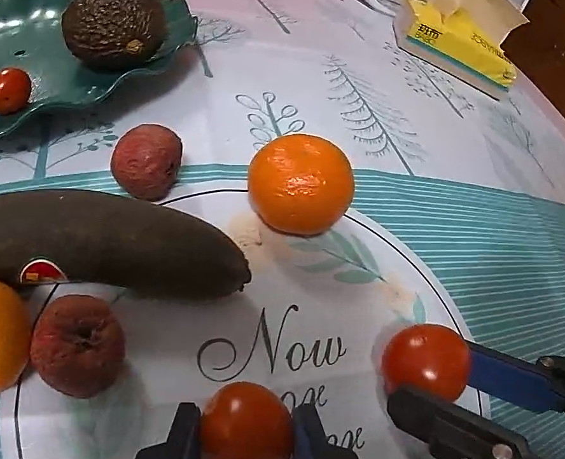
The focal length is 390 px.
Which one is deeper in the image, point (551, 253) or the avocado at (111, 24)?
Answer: Point (551, 253).
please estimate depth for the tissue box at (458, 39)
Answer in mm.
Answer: 354 mm.
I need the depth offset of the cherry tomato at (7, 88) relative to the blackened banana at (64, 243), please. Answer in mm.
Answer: 49 mm.
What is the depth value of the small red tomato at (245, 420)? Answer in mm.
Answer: 96 mm.
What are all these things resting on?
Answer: A tablecloth printed with plants and lettering
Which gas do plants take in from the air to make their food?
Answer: Carbon dioxide
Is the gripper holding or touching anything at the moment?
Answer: It seems to have a small red tomato at its jaws
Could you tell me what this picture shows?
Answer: A robot gripper reaches over a patterned tablecloth scattered with fruit and small tomatoes, with a green wavy-edged dish and a yellow package further back.
